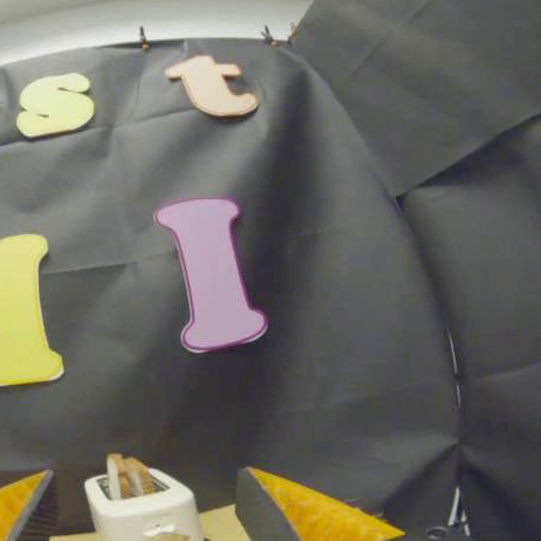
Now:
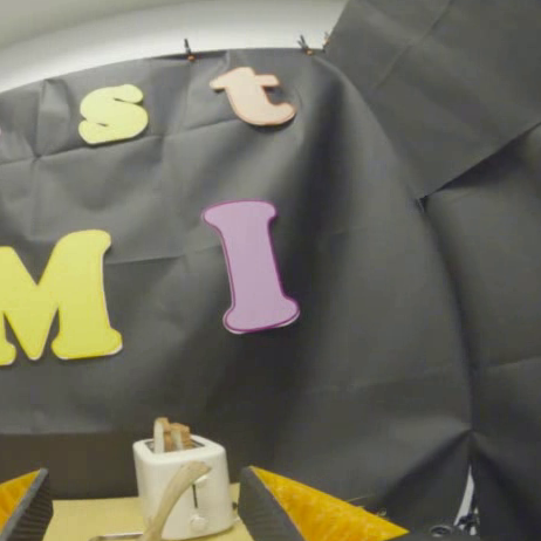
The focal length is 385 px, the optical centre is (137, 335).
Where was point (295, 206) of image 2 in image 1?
[259, 205]
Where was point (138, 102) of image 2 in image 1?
[84, 91]
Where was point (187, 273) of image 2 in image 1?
[137, 283]
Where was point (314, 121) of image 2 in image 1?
[279, 112]
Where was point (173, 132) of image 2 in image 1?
[122, 124]
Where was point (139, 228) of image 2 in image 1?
[81, 232]
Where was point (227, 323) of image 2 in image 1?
[185, 341]
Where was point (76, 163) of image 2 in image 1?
[12, 158]
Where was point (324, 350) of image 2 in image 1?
[295, 365]
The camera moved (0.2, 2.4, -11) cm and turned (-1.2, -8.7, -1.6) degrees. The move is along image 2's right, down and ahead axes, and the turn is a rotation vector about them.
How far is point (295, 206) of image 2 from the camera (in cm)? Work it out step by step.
In image 1: (259, 205)
Lens distortion: too large to triangulate
Depth by eye ~ 73.1 cm
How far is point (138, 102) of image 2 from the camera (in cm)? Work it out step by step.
In image 1: (84, 91)
Lens distortion: too large to triangulate
Depth by eye ~ 89.1 cm
